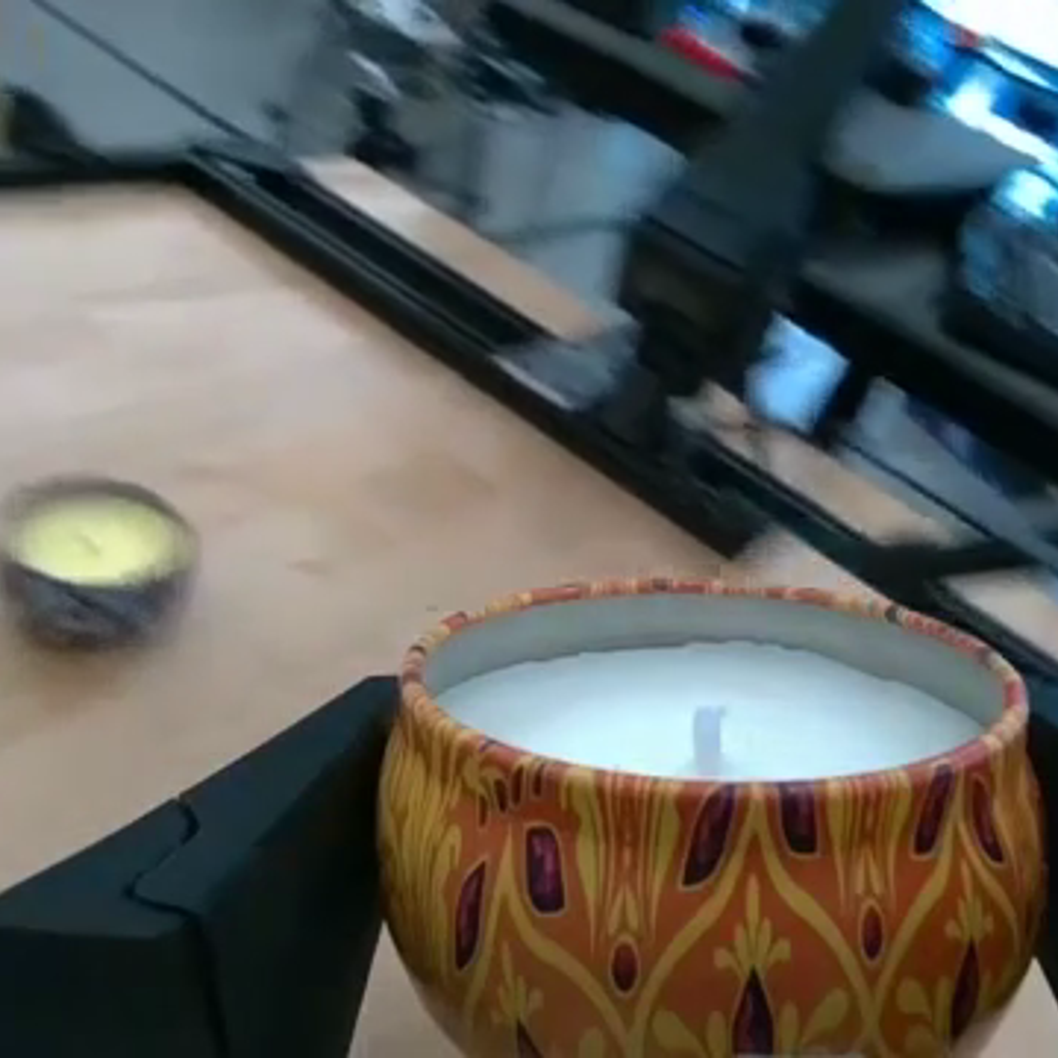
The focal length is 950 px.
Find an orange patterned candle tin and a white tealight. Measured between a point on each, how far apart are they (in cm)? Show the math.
Orange patterned candle tin: at (712, 809), depth ~ 6.4 cm
White tealight: at (706, 709), depth ~ 9.7 cm
Offset in the image plane ~ 0.4 cm
Depth offset = 9.7 - 6.4 = 3.3 cm
Distance = sqrt(offset in the image plane**2 + depth offset**2) = sqrt(0.4**2 + 3.3**2) = 3.3 cm
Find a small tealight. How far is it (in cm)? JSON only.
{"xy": [92, 542], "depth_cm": 32.8}
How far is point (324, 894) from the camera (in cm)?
8.0
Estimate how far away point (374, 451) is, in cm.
48.6
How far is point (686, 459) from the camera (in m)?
0.55
